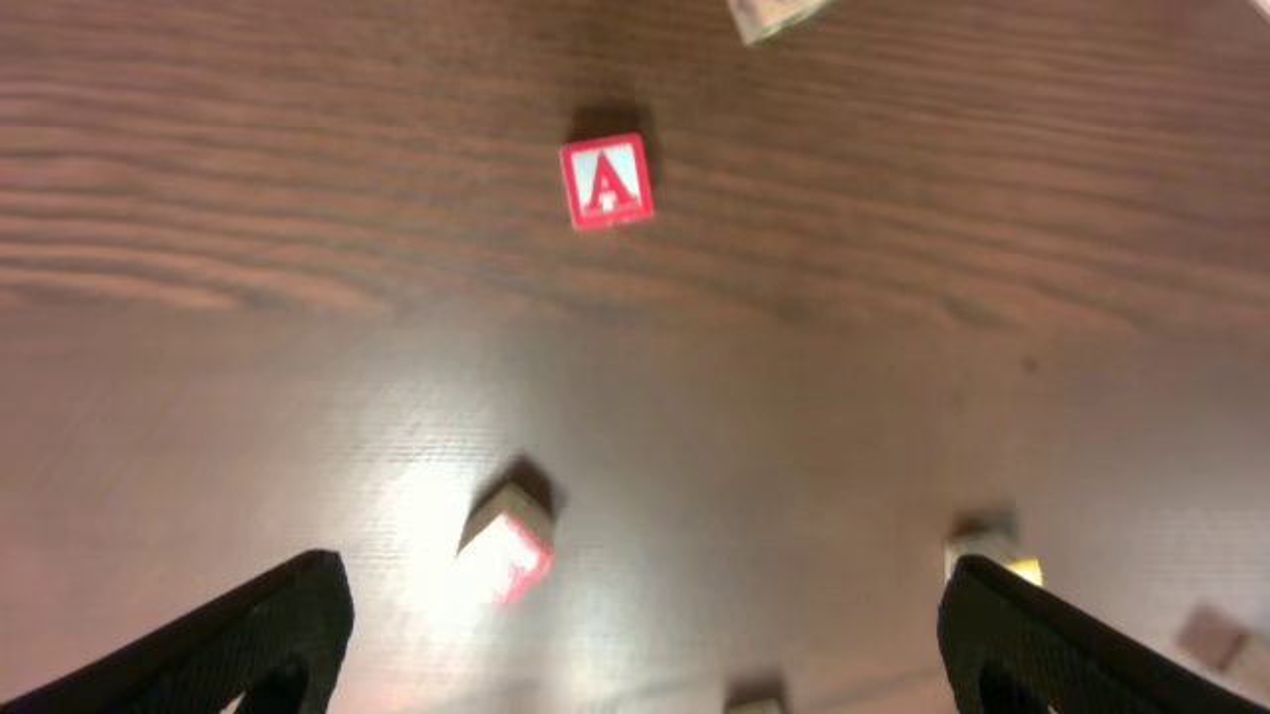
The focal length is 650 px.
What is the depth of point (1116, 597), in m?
0.342
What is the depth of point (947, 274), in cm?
28.8
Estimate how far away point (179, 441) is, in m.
0.263
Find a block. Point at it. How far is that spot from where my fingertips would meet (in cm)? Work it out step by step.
Where the fingertips would meet: at (633, 585), depth ~ 9.5 cm
Block: at (602, 161), depth ~ 23.0 cm
Forward = object depth - fingertip depth = 23.0 - 9.5 = 13.5 cm
Right of the fingertips ~ -1.3 cm
Down from the fingertips ~ -10.4 cm
Straight-line distance = sqrt(forward**2 + right**2 + down**2) = sqrt(13.5**2 + (-1.3)**2 + (-10.4)**2) = 17.1 cm
